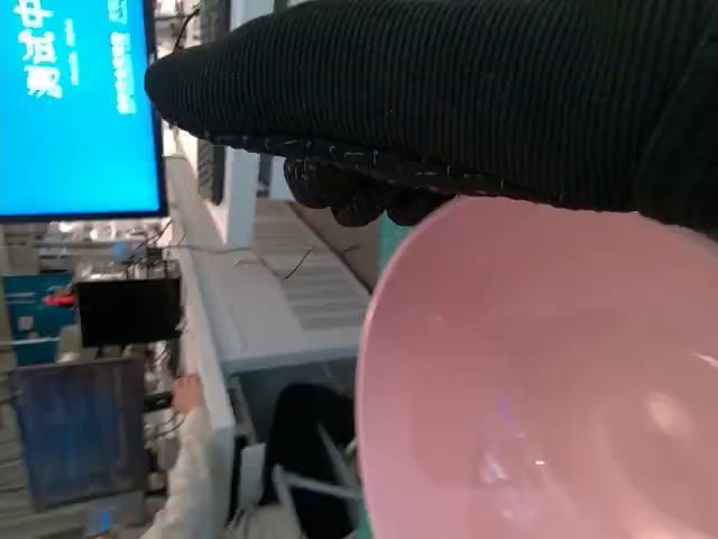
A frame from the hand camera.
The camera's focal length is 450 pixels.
- whats closer to the camera the spot at pixel 699,490 or the bowl at 539,383
- The spot at pixel 699,490.
- Which is at less depth: the spot at pixel 637,478 or the spot at pixel 396,465?
- The spot at pixel 637,478.
- What's the z-distance of the spot at pixel 531,355 from the camera?
- 17.8 cm.
- Compute the depth of the spot at pixel 695,494 in camera coordinates.
- 13.6 cm.
